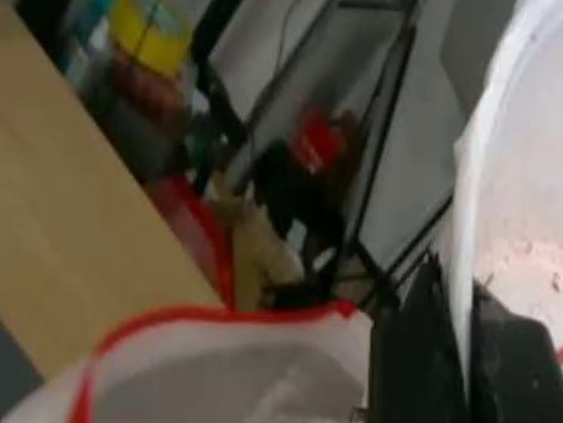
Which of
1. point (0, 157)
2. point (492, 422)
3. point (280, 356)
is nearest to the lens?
point (492, 422)

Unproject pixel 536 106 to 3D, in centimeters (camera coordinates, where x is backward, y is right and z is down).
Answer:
(-17.8, 7.9, -2.5)

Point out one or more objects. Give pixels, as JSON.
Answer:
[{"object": "open takeout bag", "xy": [148, 415]}]

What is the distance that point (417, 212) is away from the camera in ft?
8.979

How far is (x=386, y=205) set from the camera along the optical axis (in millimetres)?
2802

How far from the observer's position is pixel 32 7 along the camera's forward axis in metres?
0.933

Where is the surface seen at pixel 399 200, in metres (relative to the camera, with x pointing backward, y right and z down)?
(-2.769, 0.557, -0.041)

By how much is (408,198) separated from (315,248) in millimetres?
702

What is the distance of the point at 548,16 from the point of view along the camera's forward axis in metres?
0.155

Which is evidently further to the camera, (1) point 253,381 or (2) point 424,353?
(1) point 253,381

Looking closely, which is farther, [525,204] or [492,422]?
[525,204]

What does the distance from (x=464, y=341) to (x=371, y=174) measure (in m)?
2.615

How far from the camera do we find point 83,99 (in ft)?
3.429

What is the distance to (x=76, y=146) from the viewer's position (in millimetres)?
703

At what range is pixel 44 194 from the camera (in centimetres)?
62.9

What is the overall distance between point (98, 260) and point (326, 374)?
376mm

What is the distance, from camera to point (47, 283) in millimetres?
574

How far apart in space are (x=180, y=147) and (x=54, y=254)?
56.6cm
